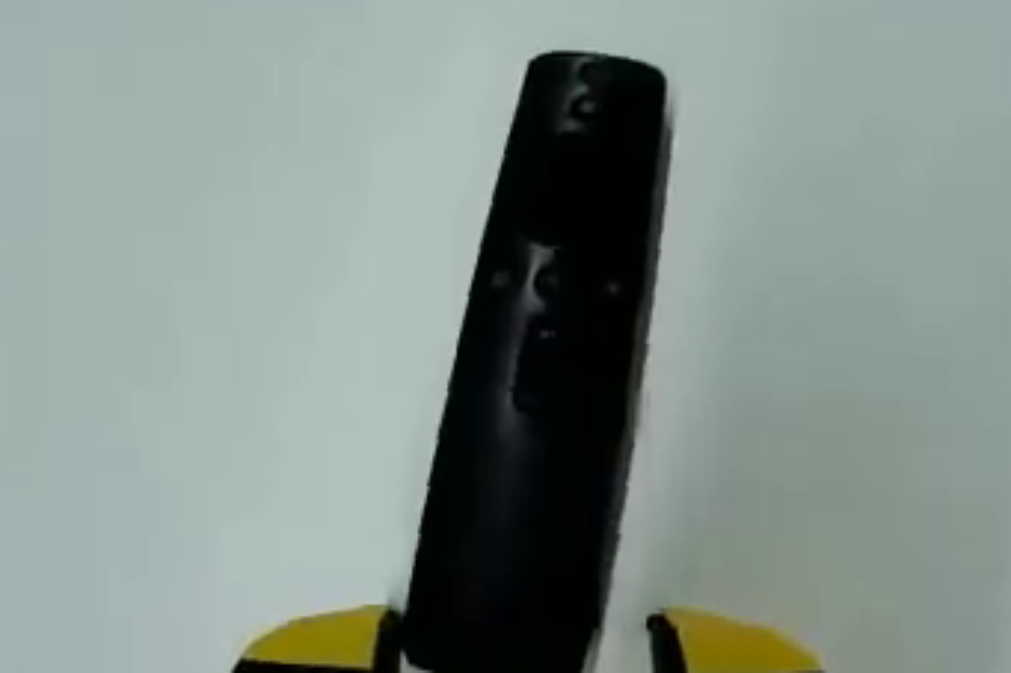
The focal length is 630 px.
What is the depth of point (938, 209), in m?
0.168
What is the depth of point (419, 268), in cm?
16.7
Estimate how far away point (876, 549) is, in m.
0.137
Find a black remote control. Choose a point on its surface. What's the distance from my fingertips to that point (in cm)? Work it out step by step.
Where the fingertips would meet: pixel (522, 533), depth ≈ 12.4 cm
Black remote control: pixel (535, 434), depth ≈ 13.6 cm
Forward = object depth − fingertip depth = 13.6 − 12.4 = 1.2 cm
Right of the fingertips ≈ 0.3 cm
Down from the fingertips ≈ -1.9 cm
Total distance = √(forward² + right² + down²) = √(1.2² + 0.3² + (-1.9)²) = 2.3 cm
